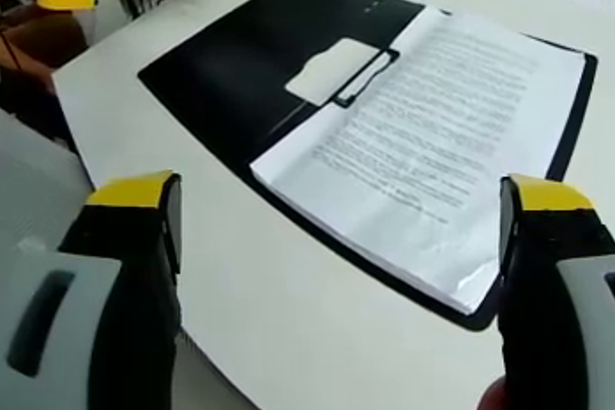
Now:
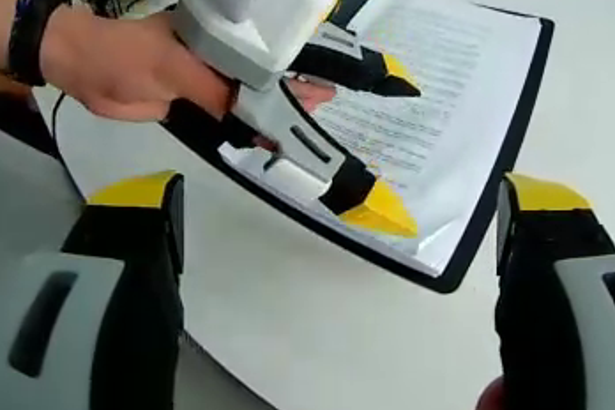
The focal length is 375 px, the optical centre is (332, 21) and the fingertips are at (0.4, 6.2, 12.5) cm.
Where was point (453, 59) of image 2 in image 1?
[499, 90]
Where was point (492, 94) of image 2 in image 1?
[535, 130]
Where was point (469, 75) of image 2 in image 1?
[514, 108]
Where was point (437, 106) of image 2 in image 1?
[482, 140]
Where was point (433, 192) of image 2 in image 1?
[474, 229]
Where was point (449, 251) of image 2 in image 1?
[484, 290]
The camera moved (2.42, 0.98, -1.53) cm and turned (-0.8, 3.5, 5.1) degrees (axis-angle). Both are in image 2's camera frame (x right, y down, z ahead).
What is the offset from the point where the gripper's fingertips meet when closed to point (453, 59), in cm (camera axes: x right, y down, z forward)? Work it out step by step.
Same point in image 1: (499, 90)
Lens distortion: too large to triangulate
Estimated depth: about 35.9 cm
Right of the camera: about 12.1 cm
Down from the camera: about 3.8 cm
From the fingertips = (right, down, depth) - fingertips = (12.1, 3.8, 35.9) - (0.4, 6.2, 12.5) = (11.7, -2.4, 23.4) cm
Between the fingers? no
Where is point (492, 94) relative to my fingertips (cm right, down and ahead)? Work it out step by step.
Same point in image 1: (535, 130)
Lens distortion: too large to triangulate
Estimated depth: about 31.2 cm
Right of the camera: about 14.4 cm
Down from the camera: about 6.6 cm
From the fingertips = (right, down, depth) - fingertips = (14.4, 6.6, 31.2) - (0.4, 6.2, 12.5) = (14.0, 0.4, 18.7) cm
Between the fingers? no
